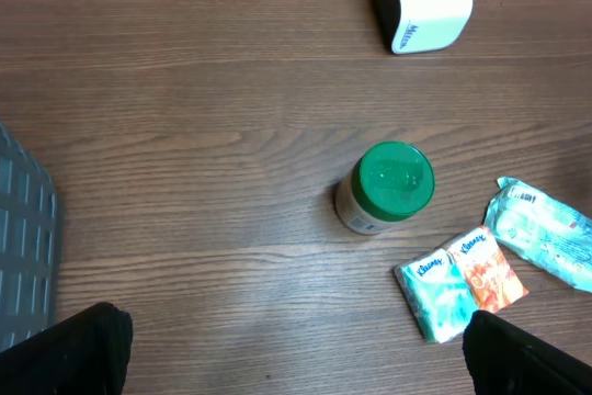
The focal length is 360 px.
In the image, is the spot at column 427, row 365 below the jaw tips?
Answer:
yep
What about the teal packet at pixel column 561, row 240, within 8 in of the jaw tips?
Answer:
nope
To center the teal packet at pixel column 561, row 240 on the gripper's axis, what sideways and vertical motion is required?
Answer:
10.7 in to the right, 4.9 in down
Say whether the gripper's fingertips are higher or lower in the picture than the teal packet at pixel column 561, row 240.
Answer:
lower
